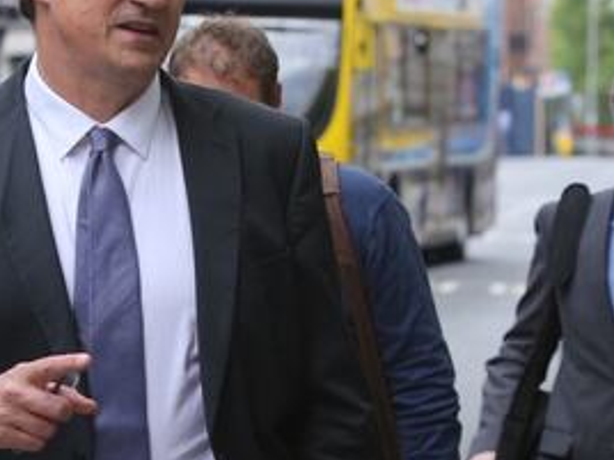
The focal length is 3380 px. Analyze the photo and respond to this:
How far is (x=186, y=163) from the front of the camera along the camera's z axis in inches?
172

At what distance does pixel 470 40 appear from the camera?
116 ft

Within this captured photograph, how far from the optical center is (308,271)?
4445 mm

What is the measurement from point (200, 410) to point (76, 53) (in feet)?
1.58

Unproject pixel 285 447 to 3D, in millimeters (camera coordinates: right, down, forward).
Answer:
(-28, 283, 4397)

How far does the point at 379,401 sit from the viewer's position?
5843 millimetres

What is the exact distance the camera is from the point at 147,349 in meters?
4.26

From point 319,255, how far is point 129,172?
0.94 feet

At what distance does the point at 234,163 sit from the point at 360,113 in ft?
85.5

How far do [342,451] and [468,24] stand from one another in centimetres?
3081

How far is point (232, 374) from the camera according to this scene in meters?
4.28

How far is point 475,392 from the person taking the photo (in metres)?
20.2

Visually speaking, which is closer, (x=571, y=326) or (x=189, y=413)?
(x=189, y=413)

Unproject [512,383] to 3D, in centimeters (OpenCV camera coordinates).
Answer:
(41, 31, 678)

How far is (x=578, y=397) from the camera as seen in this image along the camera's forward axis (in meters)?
6.62

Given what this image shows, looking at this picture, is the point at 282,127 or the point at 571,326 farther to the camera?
the point at 571,326

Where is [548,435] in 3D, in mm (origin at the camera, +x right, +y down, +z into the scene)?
(477, 408, 6673)

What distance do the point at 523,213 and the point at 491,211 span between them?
43.7 ft

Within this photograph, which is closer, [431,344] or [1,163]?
[1,163]

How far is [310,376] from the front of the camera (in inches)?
175

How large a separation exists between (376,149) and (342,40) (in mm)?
1833
